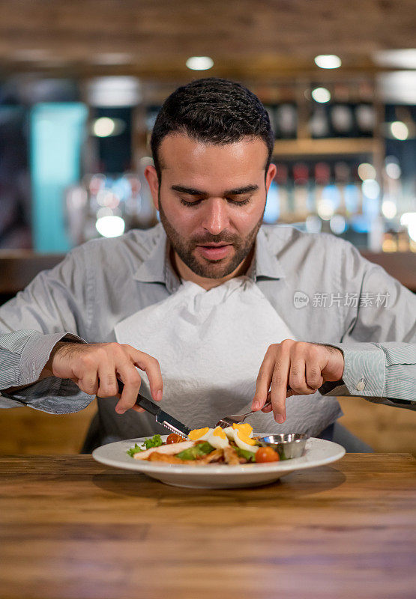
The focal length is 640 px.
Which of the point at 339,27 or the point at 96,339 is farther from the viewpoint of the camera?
the point at 339,27

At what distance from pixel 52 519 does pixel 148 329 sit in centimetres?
69

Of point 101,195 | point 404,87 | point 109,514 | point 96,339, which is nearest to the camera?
point 109,514

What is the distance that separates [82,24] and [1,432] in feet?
7.41

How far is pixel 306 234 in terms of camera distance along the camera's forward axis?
5.11 ft

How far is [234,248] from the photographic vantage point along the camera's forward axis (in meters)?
1.31

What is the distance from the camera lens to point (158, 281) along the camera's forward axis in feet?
4.79

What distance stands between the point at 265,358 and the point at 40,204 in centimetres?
340

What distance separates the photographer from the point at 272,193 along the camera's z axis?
3854mm

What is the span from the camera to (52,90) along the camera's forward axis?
378 centimetres

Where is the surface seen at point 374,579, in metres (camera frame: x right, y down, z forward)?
(0.15, 0.25, 0.57)

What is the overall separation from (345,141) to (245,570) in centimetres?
354

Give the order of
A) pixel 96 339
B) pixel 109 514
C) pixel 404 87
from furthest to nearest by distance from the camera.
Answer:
pixel 404 87
pixel 96 339
pixel 109 514

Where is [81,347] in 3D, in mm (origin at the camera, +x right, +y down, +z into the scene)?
(-206, 78, 1049)

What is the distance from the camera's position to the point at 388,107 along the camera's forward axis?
404 cm

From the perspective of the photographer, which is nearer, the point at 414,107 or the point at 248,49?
the point at 248,49

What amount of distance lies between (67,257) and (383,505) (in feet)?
3.31

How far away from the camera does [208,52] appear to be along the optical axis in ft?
10.7

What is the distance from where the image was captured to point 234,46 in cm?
326

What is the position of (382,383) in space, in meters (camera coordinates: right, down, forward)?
(0.30, 0.14, 1.10)

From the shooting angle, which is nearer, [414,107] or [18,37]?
[18,37]

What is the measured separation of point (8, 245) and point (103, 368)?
336cm

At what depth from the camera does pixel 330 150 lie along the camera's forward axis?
384 cm
